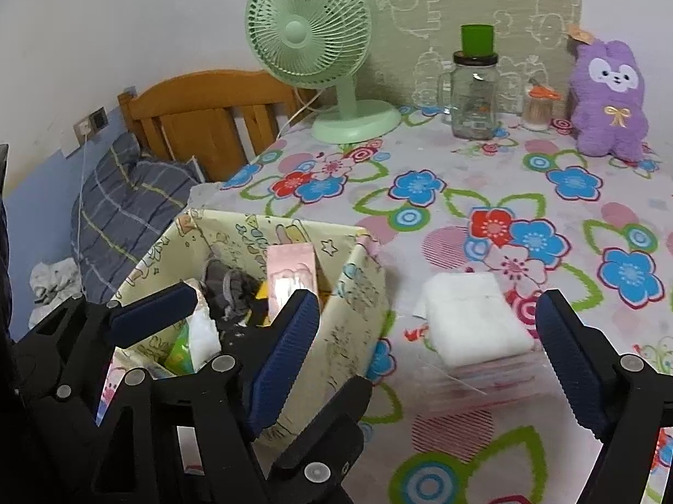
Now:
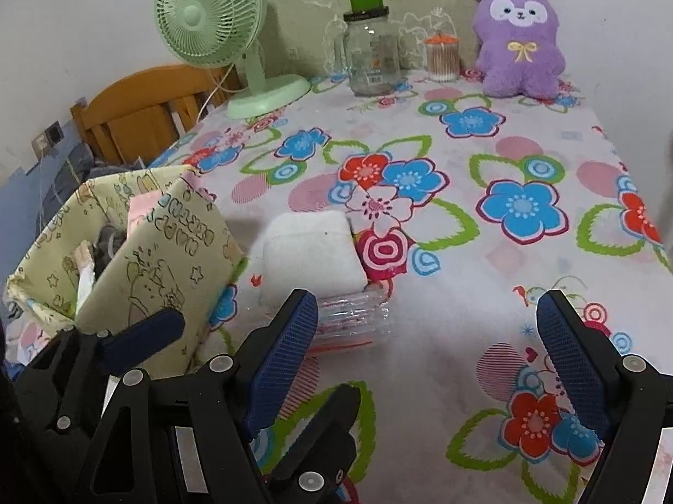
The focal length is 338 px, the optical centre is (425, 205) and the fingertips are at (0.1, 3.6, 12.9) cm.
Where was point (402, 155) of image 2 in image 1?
[523, 214]
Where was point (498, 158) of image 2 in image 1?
[605, 225]
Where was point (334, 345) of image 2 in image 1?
[509, 398]
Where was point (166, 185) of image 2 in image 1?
[325, 242]
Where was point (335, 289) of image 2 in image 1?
[510, 351]
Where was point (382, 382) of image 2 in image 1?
[549, 426]
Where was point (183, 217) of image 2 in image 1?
[363, 285]
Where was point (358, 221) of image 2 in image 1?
[501, 281]
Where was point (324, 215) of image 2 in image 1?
[479, 278]
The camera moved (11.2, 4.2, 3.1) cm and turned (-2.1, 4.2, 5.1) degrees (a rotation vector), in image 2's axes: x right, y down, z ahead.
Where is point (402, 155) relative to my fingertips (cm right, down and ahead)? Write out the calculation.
Match in image 1: (523, 214)
Lens distortion: small
Corrected for the turn = (523, 214) rotated by (2.1, -4.2, -5.1) degrees = (497, 194)
Shift in x = 497 - 402 = 95 px
Pixels from centre = 497 - 425 = 72 px
Depth = (focal length * move right - pixels from centre * move ahead) / shift = (338 * 11.2 - 72 * 3.1) / 95 = (3785.6 - 223.2) / 95 = 3562.4 / 95 = 37.5 cm
Right of the camera = (x - centre x) * depth / focal length = (402 - 425) * 37.5 / 338 = -2.6 cm
Down from the camera = (y - centre y) * depth / focal length = (155 - 205) * 37.5 / 338 = -5.5 cm
From the fingertips = (right, down, depth) - fingertips = (-2.6, -5.5, 37.5) - (0.1, 3.6, 12.9) = (-2.7, -9.1, 24.6) cm
Between the fingers? no
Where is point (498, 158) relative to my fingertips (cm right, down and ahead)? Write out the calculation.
Match in image 1: (605, 225)
Lens distortion: too large to triangulate
Depth ~ 34.8 cm
Right of the camera ~ 7.6 cm
Down from the camera ~ -5.0 cm
From the fingertips = (right, down, depth) - fingertips = (7.6, -5.0, 34.8) - (0.1, 3.6, 12.9) = (7.5, -8.6, 21.9) cm
Between the fingers? no
